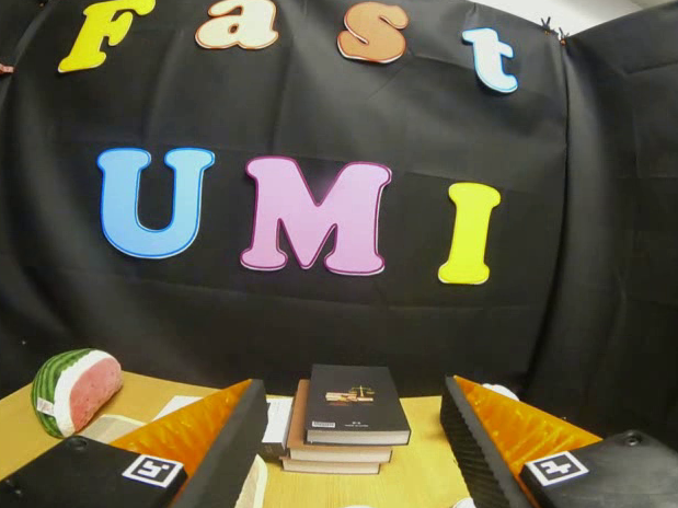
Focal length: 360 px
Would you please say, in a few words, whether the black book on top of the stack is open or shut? Shut, lying flat
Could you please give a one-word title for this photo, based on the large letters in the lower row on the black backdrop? UMI
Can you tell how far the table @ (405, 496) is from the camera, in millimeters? 437 millimetres
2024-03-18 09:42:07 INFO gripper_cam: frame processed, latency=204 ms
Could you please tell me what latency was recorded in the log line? The recorded latency was 204 ms.
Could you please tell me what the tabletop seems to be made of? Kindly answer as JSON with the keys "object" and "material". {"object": "tabletop", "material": "wood"}
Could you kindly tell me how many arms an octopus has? An octopus has eight arms.
